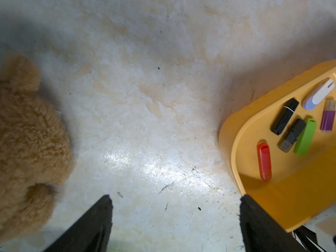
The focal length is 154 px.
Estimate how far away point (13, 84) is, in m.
0.147
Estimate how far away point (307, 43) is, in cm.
23.5
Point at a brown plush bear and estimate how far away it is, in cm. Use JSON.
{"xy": [8, 143], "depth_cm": 13.1}
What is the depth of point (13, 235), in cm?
15.5
